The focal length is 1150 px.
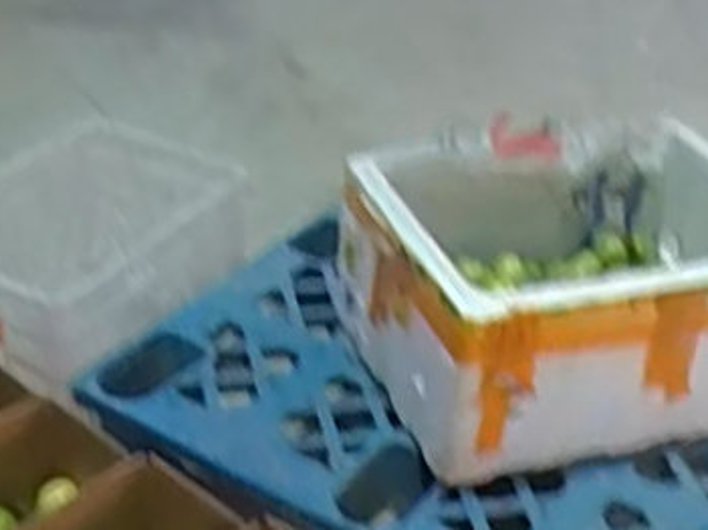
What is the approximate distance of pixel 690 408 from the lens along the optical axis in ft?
5.464

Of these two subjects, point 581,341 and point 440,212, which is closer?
point 581,341

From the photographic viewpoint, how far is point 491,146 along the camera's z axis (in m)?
1.824

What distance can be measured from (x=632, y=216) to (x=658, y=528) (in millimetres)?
601

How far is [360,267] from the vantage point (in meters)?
1.819

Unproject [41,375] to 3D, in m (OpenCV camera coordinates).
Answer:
(-0.461, 0.164, 1.693)

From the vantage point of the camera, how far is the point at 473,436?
1.531 m

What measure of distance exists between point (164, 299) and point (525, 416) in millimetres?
697

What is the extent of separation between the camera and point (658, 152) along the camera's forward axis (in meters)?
1.895

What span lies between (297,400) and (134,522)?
47.9 cm

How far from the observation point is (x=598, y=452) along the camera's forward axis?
5.368 feet

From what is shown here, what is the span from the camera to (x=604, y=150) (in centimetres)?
190.1

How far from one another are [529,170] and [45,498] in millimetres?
920

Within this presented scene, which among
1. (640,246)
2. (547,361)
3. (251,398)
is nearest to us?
(547,361)

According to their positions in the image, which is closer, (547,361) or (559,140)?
(547,361)

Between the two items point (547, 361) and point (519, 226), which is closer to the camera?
point (547, 361)

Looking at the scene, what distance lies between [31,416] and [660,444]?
0.897 metres

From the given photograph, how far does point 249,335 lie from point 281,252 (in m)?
0.223

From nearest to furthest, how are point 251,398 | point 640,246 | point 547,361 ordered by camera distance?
point 547,361 → point 251,398 → point 640,246

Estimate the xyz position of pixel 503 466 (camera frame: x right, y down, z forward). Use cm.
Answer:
(20.3, 27.5, 157.2)

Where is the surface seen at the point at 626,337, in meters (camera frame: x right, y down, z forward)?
(0.359, 0.096, 1.523)

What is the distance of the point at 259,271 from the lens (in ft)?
6.688

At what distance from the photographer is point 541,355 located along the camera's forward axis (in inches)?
58.74
